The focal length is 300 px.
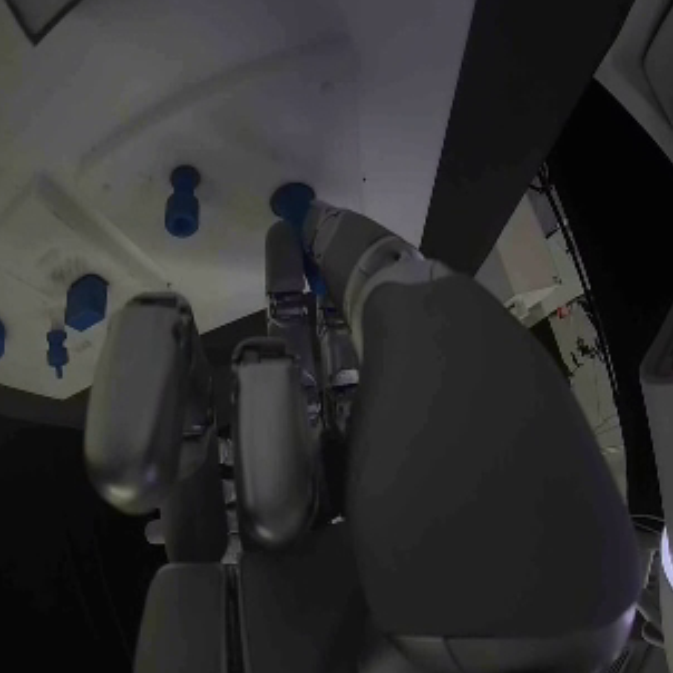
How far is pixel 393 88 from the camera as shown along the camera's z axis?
4.02 inches

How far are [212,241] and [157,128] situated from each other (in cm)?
6.3

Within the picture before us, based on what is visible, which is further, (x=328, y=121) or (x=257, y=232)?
(x=257, y=232)

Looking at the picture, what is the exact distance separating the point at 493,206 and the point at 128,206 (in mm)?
231

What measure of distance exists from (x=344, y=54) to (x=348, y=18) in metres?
0.011

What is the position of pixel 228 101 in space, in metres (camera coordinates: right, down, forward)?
(-0.039, -0.063, 0.088)

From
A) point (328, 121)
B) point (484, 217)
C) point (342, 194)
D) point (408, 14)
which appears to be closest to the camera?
point (408, 14)

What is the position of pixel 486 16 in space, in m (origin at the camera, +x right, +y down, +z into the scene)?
(0.052, -0.098, 0.078)

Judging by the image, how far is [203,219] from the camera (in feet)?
0.428

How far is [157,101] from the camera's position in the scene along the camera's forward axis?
8.1cm

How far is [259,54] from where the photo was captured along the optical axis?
0.261ft

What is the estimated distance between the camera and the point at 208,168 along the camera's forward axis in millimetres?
107

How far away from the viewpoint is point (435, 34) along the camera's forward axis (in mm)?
84

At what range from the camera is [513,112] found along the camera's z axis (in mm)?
122

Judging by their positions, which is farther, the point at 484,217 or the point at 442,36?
the point at 484,217

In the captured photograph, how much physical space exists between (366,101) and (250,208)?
0.065m

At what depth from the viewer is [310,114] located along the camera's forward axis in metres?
0.102
